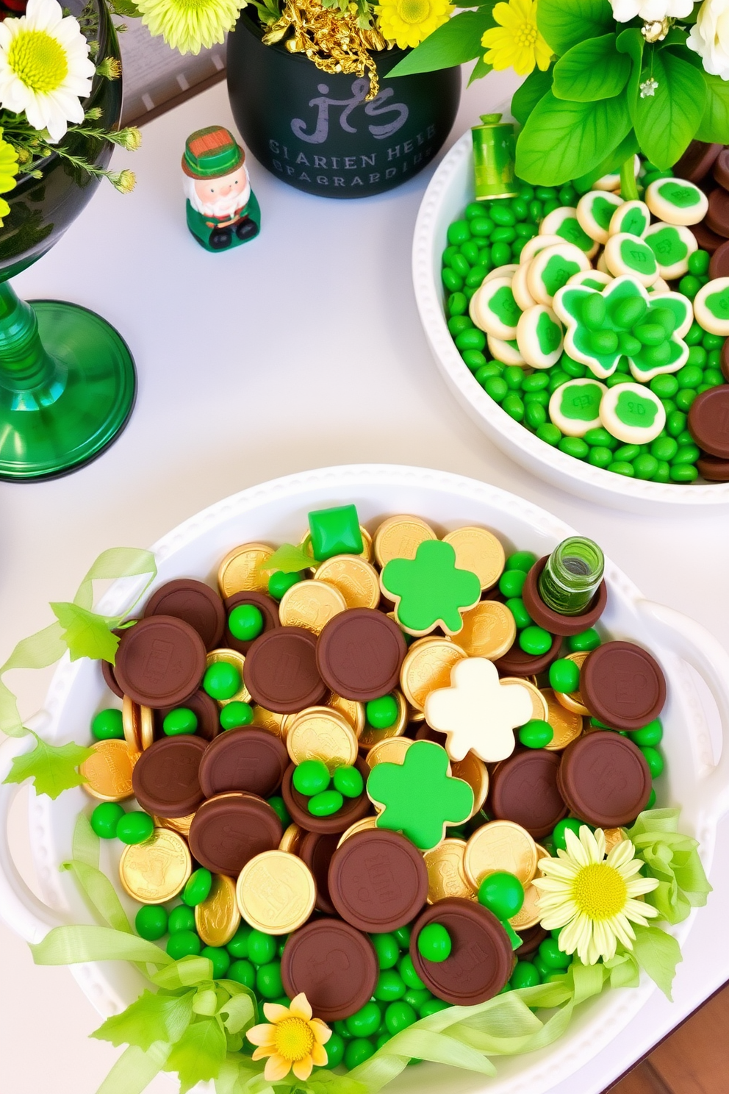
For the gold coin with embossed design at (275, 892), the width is 3.4 centimeters.
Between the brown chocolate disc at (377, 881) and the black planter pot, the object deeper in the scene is the black planter pot.
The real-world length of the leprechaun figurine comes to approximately 6.5 centimeters.
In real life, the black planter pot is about 11.4 centimeters long.
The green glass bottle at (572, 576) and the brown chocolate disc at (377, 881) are 15.2 centimeters apart.
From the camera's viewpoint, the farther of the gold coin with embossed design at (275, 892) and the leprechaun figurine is the leprechaun figurine.
